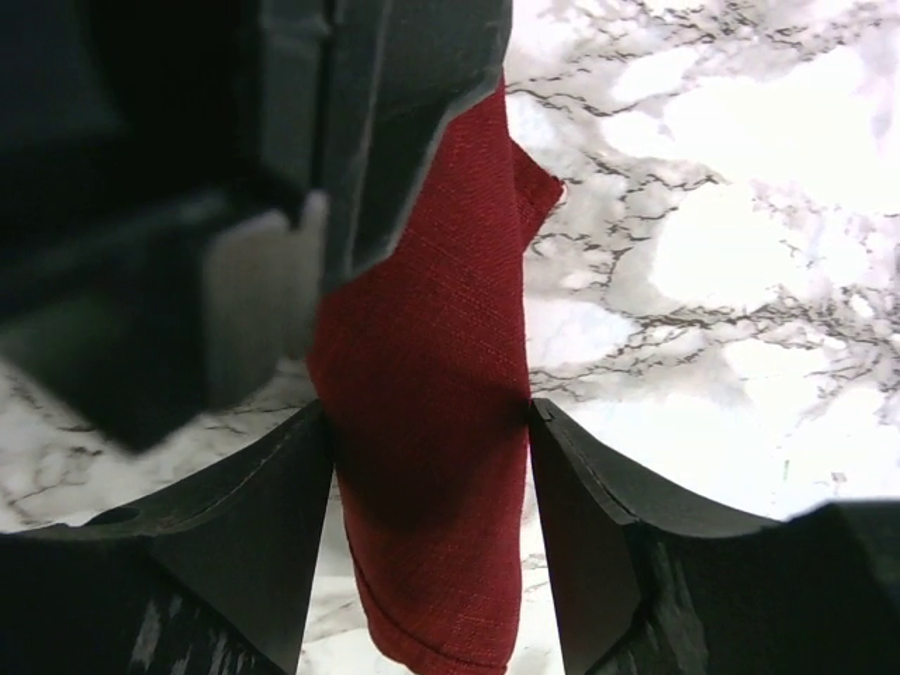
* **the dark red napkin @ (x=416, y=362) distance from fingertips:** 1.0 in
